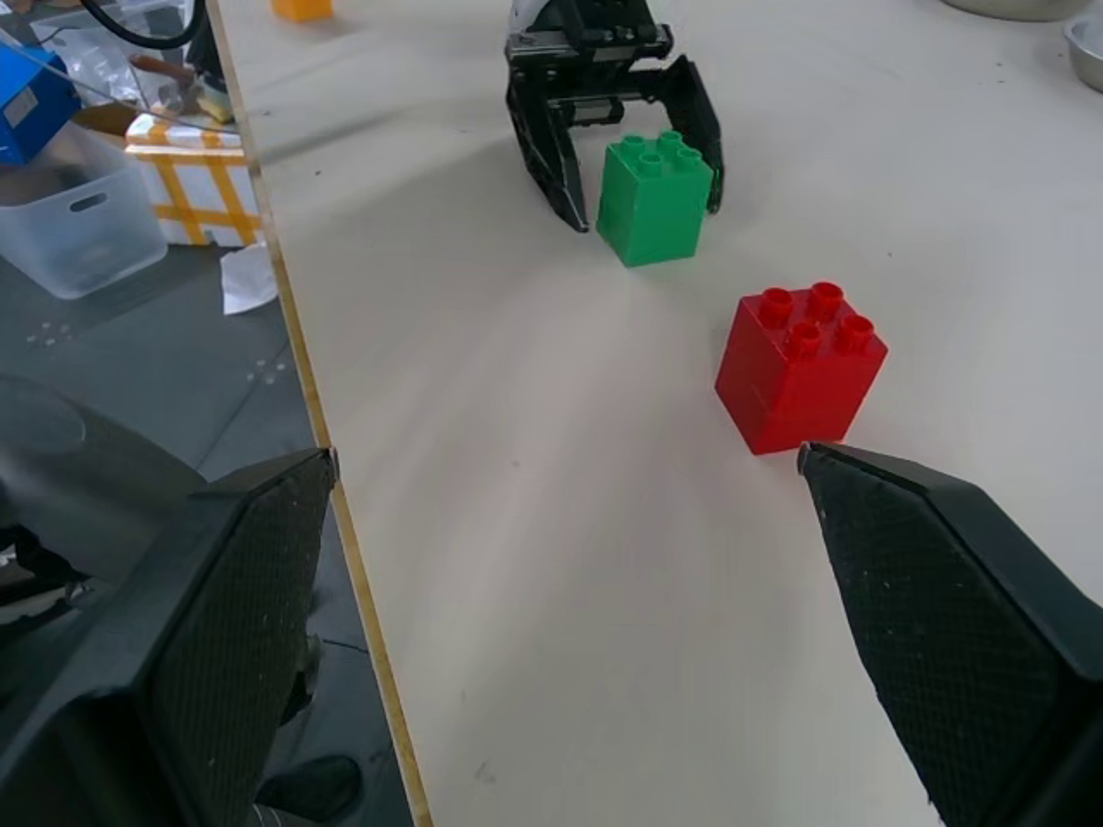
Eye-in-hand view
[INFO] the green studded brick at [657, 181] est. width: 0.041 m
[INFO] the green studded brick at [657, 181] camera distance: 0.252 m
